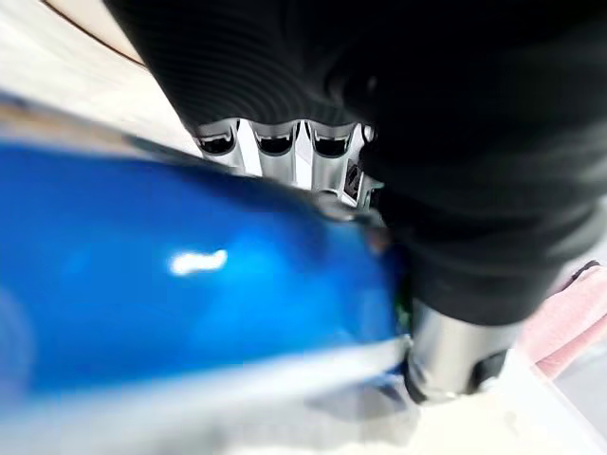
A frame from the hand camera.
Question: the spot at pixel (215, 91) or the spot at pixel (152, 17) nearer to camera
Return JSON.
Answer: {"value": "spot at pixel (152, 17)"}

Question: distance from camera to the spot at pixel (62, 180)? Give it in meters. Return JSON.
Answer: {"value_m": 0.066}

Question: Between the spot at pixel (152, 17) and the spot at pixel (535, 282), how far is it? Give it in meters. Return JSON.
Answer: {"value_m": 0.112}

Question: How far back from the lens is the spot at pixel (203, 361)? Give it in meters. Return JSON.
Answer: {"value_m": 0.085}

